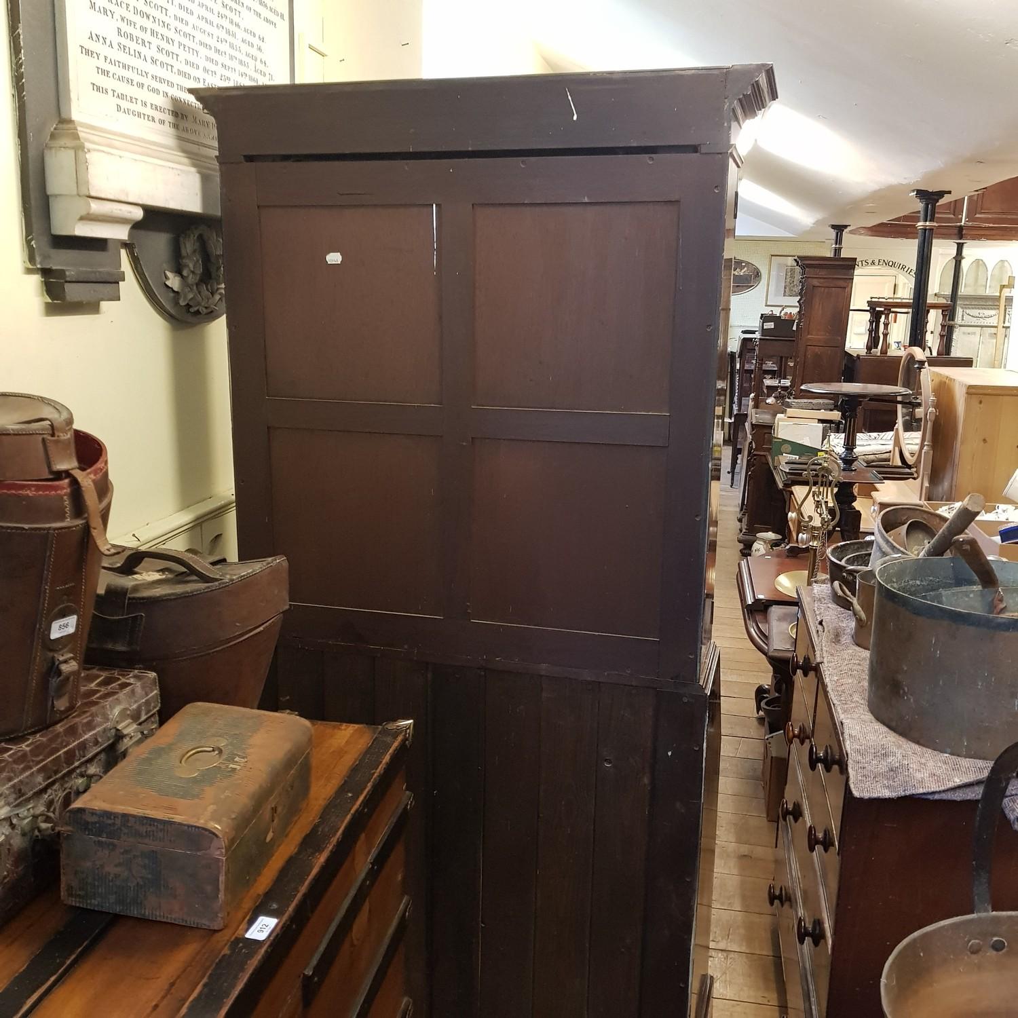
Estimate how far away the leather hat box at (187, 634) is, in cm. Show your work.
Edge pixels: (88, 634), (278, 634)
True size ≈ 25.1 cm
Apparent size = 278 − 88 = 190 px
Focal length ≈ 960 px
Distance from the camera = focal length × true size ÷ apparent size = 960 × 25.1 ÷ 190 = 126.8 cm
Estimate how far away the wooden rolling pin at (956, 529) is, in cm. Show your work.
Edge pixels: (980, 494), (928, 557)
True size ≈ 12.8 cm
Apparent size = √((980 − 928)² + (557 − 494)²) = 82 px
Distance from the camera = focal length × true size ÷ apparent size = 960 × 12.8 ÷ 82 = 149.9 cm
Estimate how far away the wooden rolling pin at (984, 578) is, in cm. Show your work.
Edge pixels: (957, 536), (1004, 611)
True size ≈ 13.1 cm
Apparent size = √((1004 − 957)² + (611 − 536)²) = 89 px
Distance from the camera = focal length × true size ÷ apparent size = 960 × 13.1 ÷ 89 = 141.3 cm
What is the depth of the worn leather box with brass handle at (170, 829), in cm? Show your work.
Edge pixels: (64, 814), (301, 812)
True size ≈ 22.0 cm
Apparent size = √((301 − 64)² + (814 − 812)²) = 237 px
Distance from the camera = focal length × true size ÷ apparent size = 960 × 22.0 ÷ 237 = 89.1 cm
